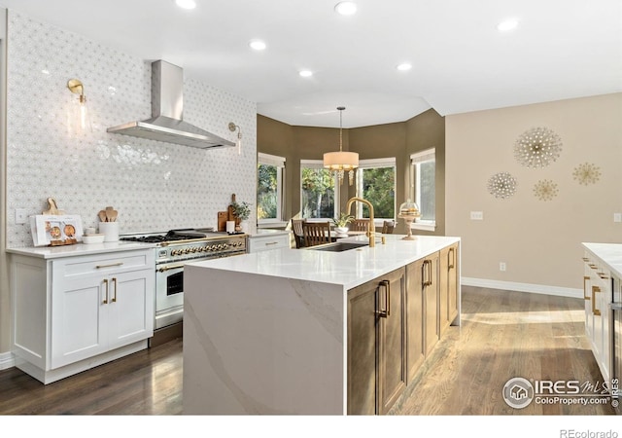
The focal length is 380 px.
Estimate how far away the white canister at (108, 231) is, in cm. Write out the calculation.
Edge pixels: (108, 221), (108, 242)
Actual size ≈ 16.8 cm
Apparent size = 242 − 221 = 21 px
Depth = focal length × actual size / apparent size = 380 × 16.8 / 21 = 304.0 cm
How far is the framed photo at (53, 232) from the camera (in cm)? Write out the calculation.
Edge pixels: (31, 231), (82, 226)
Actual size ≈ 38.0 cm
Apparent size = √((82 − 31)² + (231 − 226)²) = 51 px
Depth = focal length × actual size / apparent size = 380 × 38.0 / 51 = 283.1 cm
